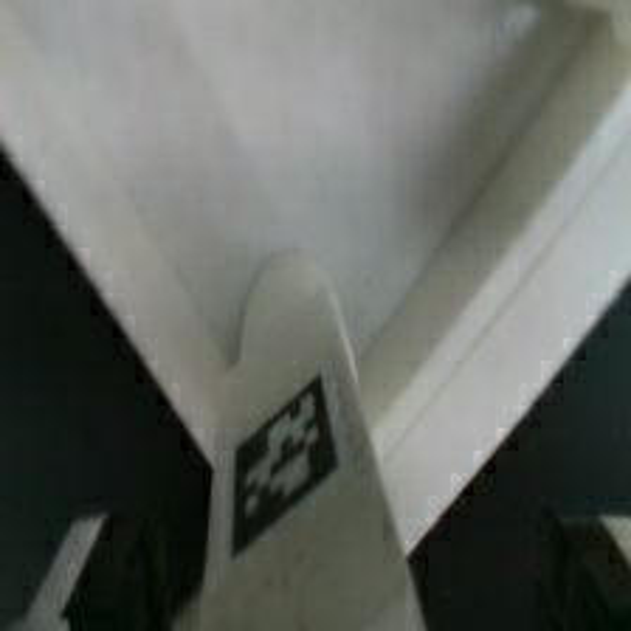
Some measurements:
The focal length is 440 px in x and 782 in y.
[request] Please compare the spot at pixel <9, 350> and the spot at pixel <328, 364> and say which is nearer to the camera. Answer in JSON.
[reply] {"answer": "spot at pixel <328, 364>"}
[request] Need depth of the spot at pixel <364, 390> from the camera. Measure in millimetres. Answer in JSON.
[reply] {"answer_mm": 140}
[request] For the spot at pixel <457, 339> and the spot at pixel <40, 454>, whose distance to the camera is larger? Answer in JSON.
[reply] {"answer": "spot at pixel <40, 454>"}
[request] So is the spot at pixel <511, 35> further from the camera than 80 mm, would you say? Answer in JSON.
[reply] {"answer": true}
[request] Can you tell how far the spot at pixel <409, 122> is from the camera? Measure in millimetres. Answer in JSON.
[reply] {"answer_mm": 137}
[request] Find the distance between the spot at pixel <457, 339> and the spot at pixel <9, 350>. Measure in millimetres. Answer in JSON.
[reply] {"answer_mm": 135}
